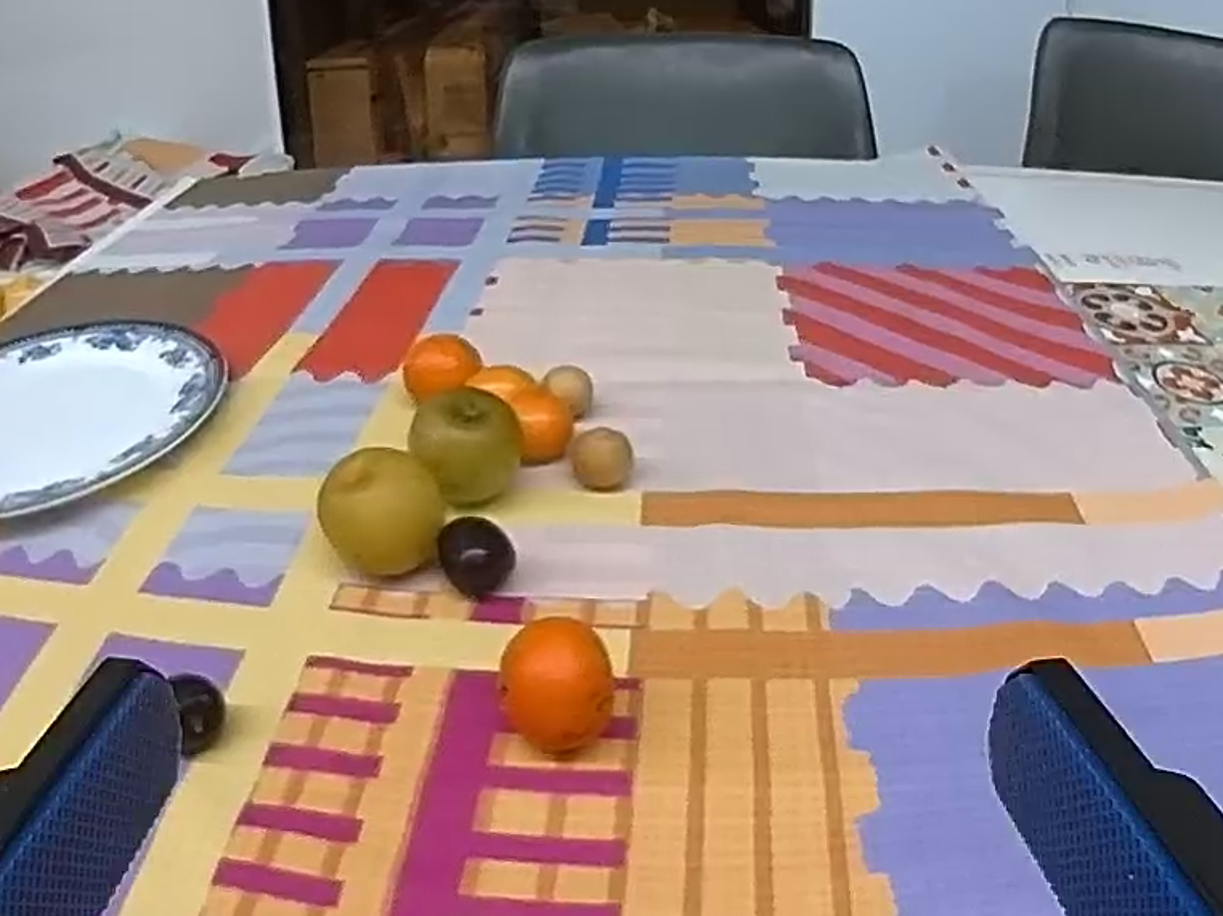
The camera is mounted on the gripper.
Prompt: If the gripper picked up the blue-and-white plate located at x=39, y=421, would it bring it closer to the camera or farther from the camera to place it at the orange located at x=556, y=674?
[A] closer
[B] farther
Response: A

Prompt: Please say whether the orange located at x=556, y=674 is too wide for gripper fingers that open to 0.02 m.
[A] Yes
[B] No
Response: A

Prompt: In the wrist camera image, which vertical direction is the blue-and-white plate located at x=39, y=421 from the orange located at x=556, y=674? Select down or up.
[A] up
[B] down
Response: A

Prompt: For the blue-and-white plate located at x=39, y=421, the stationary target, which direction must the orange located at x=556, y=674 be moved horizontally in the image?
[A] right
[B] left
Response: B

